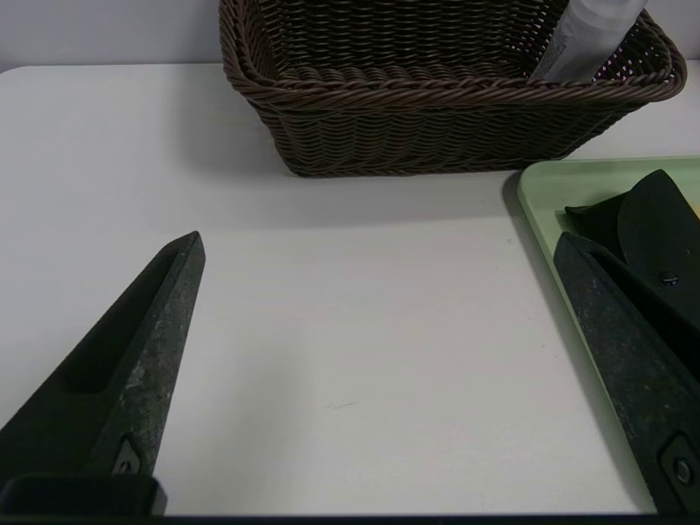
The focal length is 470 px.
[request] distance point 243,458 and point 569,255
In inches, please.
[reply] 7.8 inches.
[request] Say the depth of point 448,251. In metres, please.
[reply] 0.329 metres.
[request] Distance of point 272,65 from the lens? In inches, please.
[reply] 15.2 inches.
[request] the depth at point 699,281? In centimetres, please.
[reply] 28.1 centimetres.
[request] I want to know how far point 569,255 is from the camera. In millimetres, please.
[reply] 113 millimetres.
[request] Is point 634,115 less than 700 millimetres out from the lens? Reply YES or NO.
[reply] YES.
